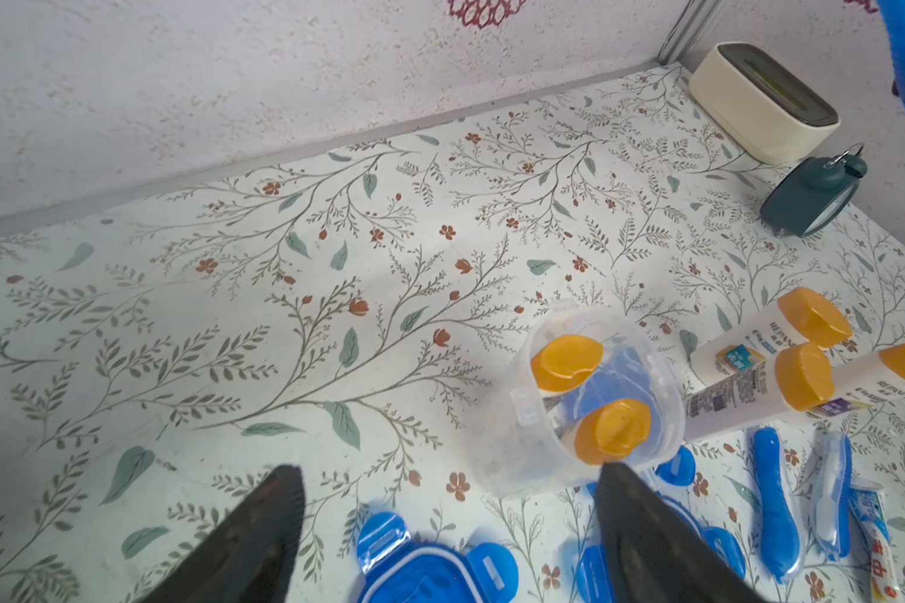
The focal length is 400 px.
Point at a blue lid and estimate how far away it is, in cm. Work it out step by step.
Location: (423, 580)
Edge pixels: (360, 565), (516, 565)
Span in the image = 516 − 360 = 156 px
True span ≈ 9.7 cm
Distance from the camera = focal length × true span / span in the image = 400 × 9.7 / 156 = 24.9 cm
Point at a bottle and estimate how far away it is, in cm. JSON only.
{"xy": [804, 317], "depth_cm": 29.0}
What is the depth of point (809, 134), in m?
0.56
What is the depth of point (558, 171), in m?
0.48
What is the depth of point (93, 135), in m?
0.30
